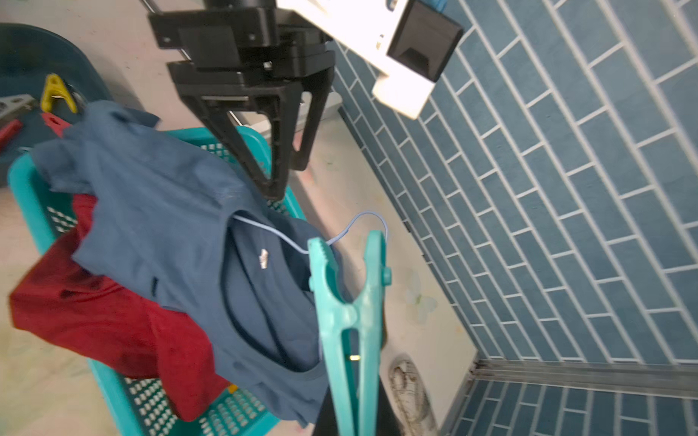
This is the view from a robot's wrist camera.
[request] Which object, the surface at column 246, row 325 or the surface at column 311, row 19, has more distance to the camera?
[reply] the surface at column 246, row 325
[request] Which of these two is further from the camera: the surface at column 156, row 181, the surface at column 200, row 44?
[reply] the surface at column 156, row 181
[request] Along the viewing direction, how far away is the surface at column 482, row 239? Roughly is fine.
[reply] around 57 cm
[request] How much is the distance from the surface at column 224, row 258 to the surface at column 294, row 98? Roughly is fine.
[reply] around 18 cm
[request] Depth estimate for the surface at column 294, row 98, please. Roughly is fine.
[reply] around 15 cm
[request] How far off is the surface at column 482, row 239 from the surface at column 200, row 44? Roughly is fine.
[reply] around 59 cm
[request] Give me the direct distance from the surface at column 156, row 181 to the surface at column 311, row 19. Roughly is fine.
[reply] around 22 cm
